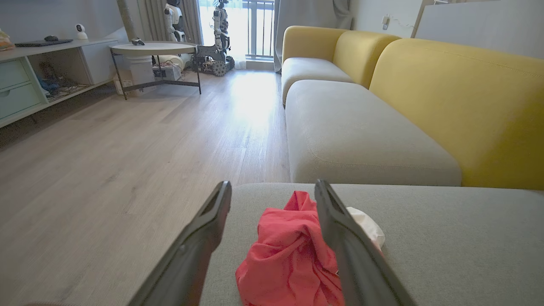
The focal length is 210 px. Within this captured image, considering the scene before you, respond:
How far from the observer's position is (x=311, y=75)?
5.457 feet

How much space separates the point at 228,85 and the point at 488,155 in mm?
2425

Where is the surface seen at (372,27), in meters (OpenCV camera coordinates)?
(1.056, -1.306, 2.175)

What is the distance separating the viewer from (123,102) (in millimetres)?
1960

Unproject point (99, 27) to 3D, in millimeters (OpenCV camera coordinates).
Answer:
(-1830, -1331, 2185)

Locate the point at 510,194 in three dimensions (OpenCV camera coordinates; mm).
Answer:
(647, 114, 546)

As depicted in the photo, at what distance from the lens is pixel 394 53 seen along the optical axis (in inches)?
48.86

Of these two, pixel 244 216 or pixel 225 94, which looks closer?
pixel 244 216

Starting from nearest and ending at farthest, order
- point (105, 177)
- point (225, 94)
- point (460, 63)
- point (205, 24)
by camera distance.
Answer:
1. point (460, 63)
2. point (105, 177)
3. point (225, 94)
4. point (205, 24)

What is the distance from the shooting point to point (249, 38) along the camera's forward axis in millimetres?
3455

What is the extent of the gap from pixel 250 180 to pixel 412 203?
742 millimetres

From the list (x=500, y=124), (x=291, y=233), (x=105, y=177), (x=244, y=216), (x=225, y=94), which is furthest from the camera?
(x=225, y=94)

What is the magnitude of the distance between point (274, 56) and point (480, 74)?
2906 mm

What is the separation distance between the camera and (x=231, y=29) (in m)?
3.179

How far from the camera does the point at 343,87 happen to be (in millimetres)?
1389

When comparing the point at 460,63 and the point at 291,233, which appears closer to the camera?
the point at 291,233

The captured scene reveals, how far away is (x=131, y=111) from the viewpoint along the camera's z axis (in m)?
1.775

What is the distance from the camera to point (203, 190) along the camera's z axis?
40.01 inches

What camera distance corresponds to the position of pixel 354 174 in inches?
26.28

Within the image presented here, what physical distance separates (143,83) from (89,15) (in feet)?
2.917

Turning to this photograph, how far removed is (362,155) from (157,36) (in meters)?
3.452

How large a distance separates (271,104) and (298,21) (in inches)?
67.88

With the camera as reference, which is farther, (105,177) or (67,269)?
(105,177)
